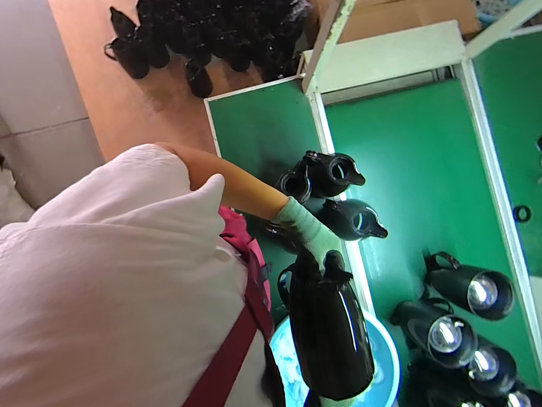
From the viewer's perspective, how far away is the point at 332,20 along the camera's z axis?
48.8 centimetres

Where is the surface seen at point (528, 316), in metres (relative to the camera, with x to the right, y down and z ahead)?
(0.904, 0.395, 0.837)

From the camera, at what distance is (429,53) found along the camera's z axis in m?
0.78

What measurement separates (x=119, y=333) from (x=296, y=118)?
30.75 inches

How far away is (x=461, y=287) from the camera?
691mm

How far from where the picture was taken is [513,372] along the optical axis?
645 millimetres

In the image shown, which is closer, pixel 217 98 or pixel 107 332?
pixel 107 332

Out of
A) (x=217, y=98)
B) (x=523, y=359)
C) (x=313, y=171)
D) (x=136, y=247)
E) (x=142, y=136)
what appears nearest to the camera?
(x=136, y=247)

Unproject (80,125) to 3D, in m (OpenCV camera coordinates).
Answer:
(-1.259, -0.516, 1.577)

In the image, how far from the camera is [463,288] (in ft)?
2.23

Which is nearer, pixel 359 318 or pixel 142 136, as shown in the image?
pixel 359 318

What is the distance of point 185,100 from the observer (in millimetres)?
1364

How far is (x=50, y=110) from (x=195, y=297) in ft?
6.60

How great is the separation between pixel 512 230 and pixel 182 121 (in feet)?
5.20

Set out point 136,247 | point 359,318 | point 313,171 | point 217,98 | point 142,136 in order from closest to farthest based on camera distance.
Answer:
point 136,247
point 359,318
point 313,171
point 217,98
point 142,136

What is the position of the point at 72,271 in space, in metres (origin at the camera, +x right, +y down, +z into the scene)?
(-0.103, 0.035, 0.124)

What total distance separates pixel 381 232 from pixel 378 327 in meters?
0.28

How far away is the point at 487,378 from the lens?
2.125 feet

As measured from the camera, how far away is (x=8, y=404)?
0.325ft

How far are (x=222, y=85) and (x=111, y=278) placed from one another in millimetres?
1552

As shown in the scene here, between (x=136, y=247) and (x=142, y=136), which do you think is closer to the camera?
(x=136, y=247)

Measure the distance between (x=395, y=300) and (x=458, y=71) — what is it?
2.733 feet

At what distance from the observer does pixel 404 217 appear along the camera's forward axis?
0.88m
